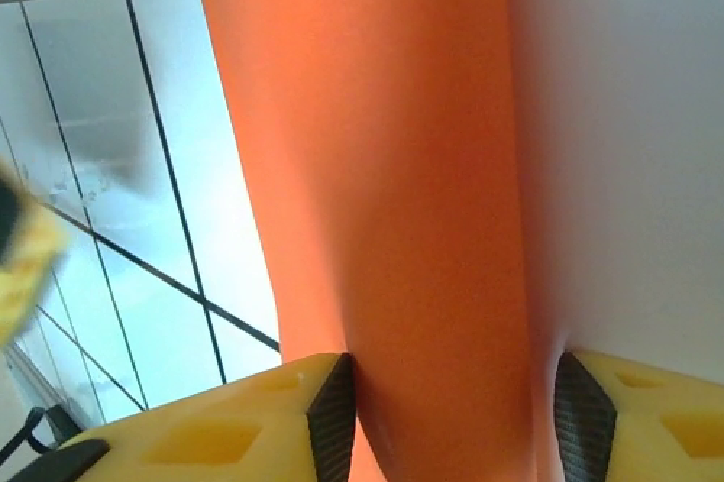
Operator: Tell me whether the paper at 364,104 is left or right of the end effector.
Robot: left
